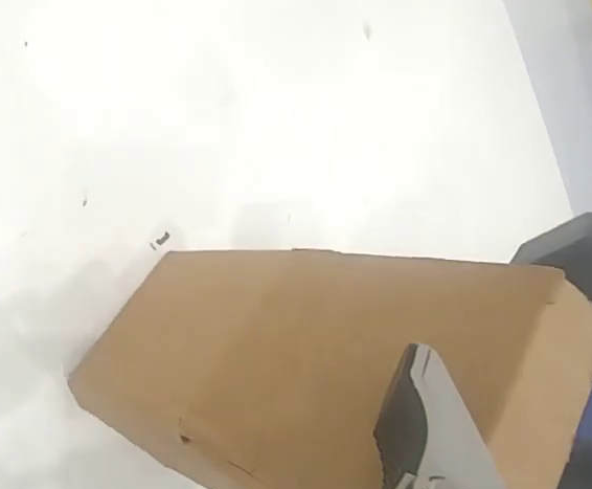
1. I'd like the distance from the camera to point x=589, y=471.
20.8cm
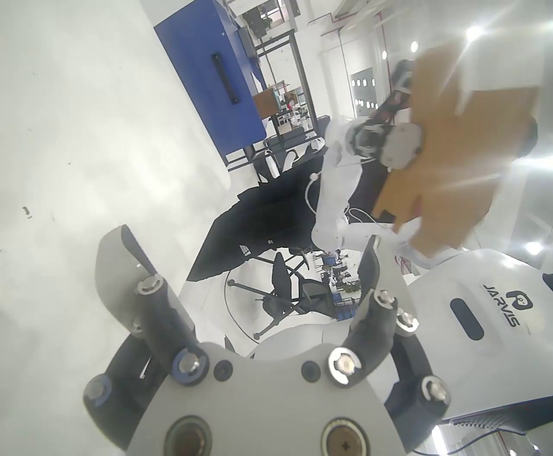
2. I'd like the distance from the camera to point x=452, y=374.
28.3cm
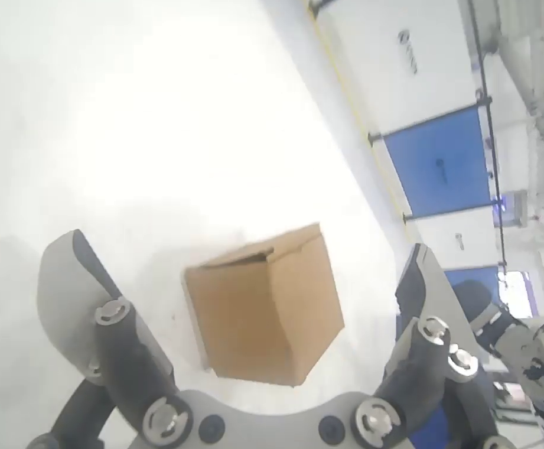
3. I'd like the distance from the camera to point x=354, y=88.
301.2cm
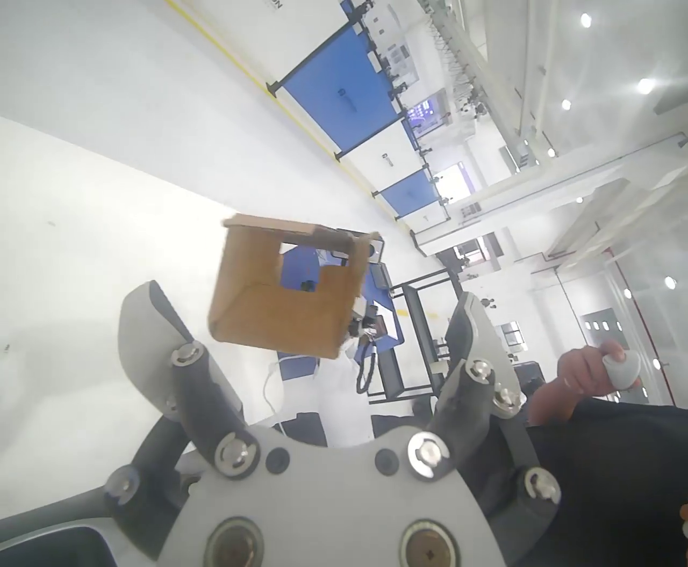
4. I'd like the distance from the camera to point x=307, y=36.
247.7cm
